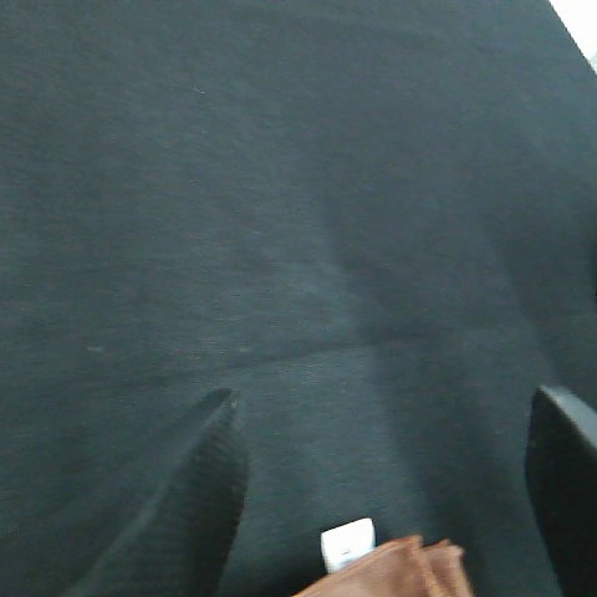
Which way should you move, and how far in each direction, so you point directly at the white tag? -> 0.018 m left and 0.180 m down.
If we only count the gripper's forward direction, how far is the white tag from the fingertips? -> 0.155 m.
